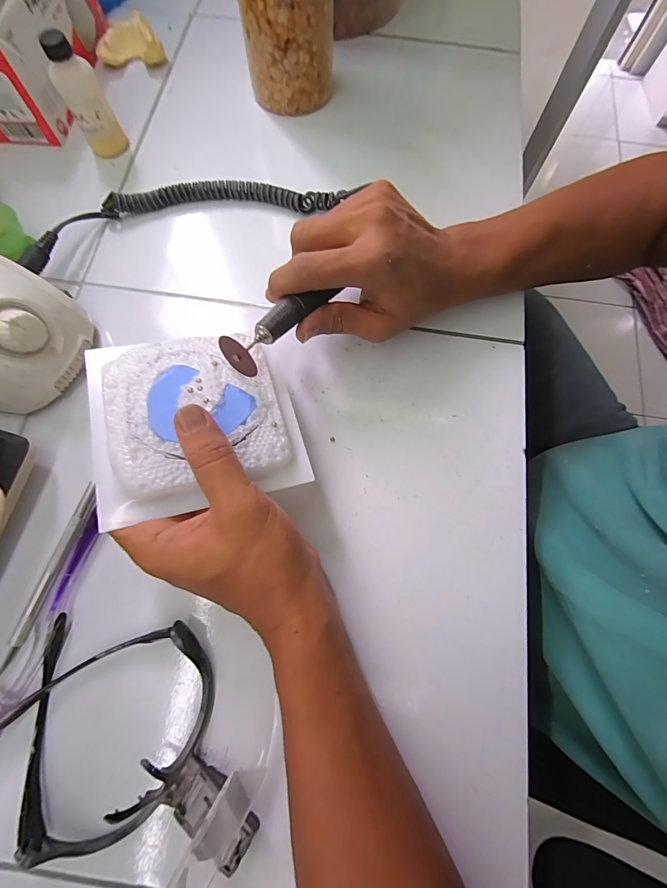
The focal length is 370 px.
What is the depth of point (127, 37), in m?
0.40
